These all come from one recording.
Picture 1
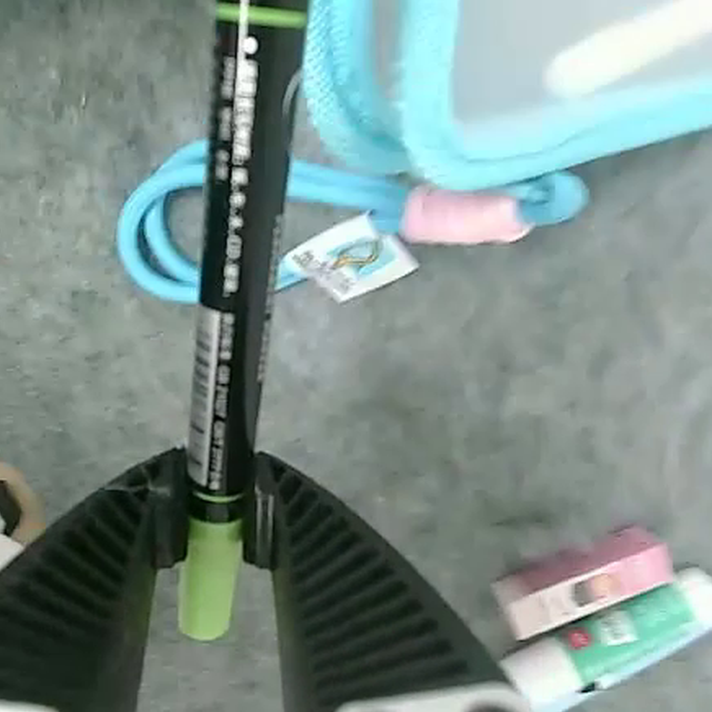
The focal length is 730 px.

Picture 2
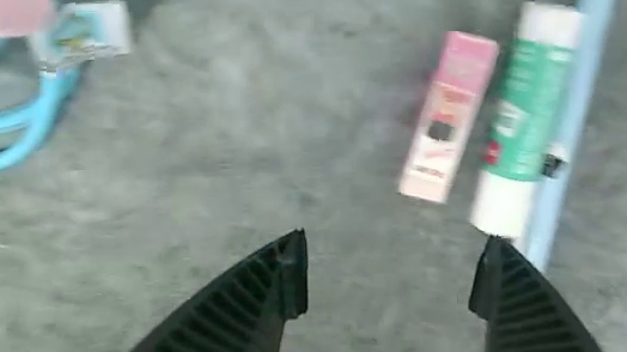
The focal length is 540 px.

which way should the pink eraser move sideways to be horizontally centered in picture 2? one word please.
Left.
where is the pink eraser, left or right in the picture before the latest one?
Right.
